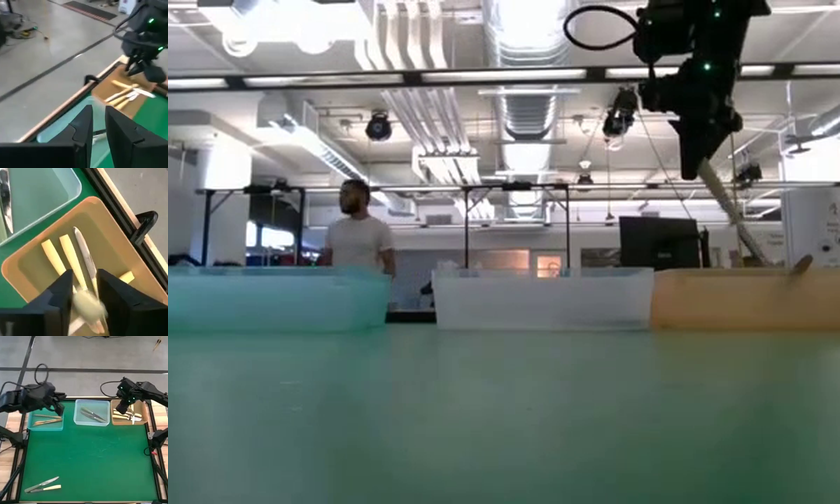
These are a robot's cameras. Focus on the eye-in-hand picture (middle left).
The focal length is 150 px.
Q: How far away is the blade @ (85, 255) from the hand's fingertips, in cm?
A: 18.9 cm
